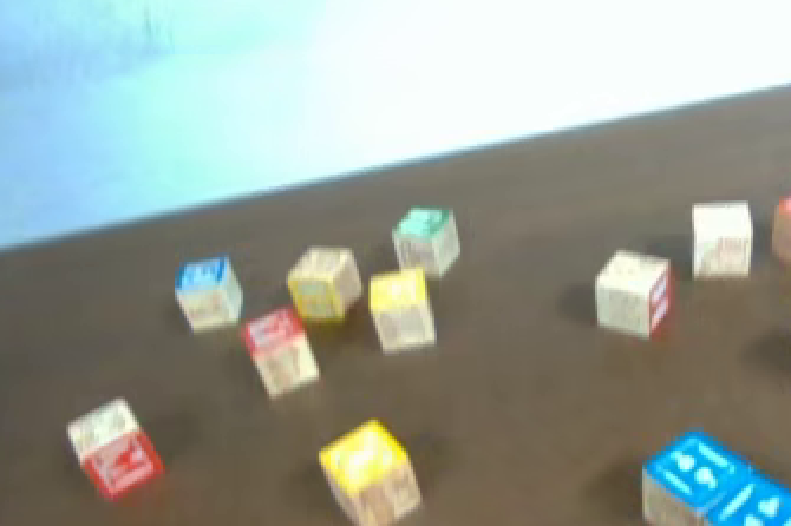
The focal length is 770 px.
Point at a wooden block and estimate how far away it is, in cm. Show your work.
Location: (364, 461)
Edge pixels: (345, 437), (397, 518)
Apparent size = sqrt((397 - 345)^2 + (518 - 437)^2) = 96 px
Real size ≈ 4.3 cm
Distance = focal length * real size / apparent size = 770 * 4.3 / 96 = 34.5 cm
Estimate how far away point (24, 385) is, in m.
0.468
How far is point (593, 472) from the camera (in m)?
0.344
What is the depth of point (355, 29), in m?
0.549
